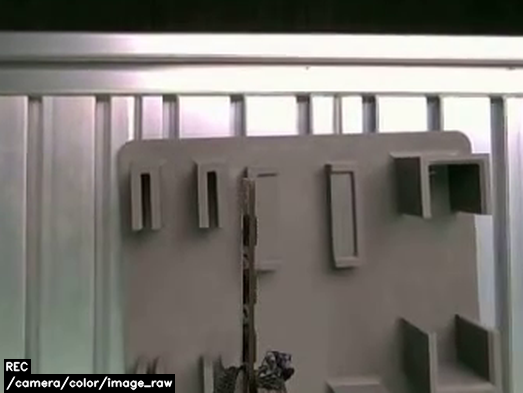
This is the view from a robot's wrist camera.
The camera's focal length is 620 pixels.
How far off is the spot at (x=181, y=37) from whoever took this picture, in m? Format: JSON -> {"estimate_m": 0.353}
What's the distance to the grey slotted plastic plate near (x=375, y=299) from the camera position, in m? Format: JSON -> {"estimate_m": 0.368}
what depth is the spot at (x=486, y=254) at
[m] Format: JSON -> {"estimate_m": 0.383}
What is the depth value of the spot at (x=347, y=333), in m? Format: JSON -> {"estimate_m": 0.368}
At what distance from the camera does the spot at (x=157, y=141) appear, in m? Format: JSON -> {"estimate_m": 0.350}
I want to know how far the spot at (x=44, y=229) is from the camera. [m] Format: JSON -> {"estimate_m": 0.349}
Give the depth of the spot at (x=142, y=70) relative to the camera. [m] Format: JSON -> {"estimate_m": 0.352}
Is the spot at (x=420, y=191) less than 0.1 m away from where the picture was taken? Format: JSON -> {"estimate": false}
